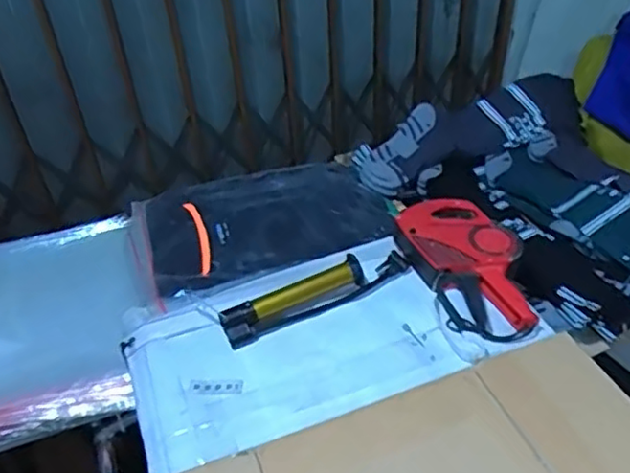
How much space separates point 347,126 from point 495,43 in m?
0.548

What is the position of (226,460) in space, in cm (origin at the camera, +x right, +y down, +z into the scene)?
(-8.9, 22.5, 64.6)

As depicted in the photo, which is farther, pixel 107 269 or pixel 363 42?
pixel 363 42

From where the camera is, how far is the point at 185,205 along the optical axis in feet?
3.254

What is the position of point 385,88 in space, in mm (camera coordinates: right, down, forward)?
(233, -491, 2131)

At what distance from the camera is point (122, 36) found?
1.831 m

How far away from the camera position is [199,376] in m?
0.732

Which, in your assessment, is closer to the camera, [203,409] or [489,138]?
[203,409]

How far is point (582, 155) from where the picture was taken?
127.6 centimetres

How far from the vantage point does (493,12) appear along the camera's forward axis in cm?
205.6

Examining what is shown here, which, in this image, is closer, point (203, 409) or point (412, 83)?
point (203, 409)

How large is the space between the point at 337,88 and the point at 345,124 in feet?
0.461

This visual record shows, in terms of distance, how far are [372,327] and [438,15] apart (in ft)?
5.040

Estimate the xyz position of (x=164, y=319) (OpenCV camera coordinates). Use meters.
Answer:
(-0.187, 0.103, 0.799)

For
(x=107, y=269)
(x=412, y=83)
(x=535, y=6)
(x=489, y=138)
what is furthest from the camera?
(x=412, y=83)

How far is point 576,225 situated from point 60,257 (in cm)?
83.3

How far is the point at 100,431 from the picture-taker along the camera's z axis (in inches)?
33.01

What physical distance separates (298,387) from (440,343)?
6.95 inches

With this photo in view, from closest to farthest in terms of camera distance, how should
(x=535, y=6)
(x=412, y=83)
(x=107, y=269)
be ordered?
(x=107, y=269), (x=535, y=6), (x=412, y=83)

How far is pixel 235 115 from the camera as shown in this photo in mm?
2010

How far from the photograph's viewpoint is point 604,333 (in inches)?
34.22

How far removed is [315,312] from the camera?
0.805 metres

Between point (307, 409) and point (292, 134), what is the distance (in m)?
1.492
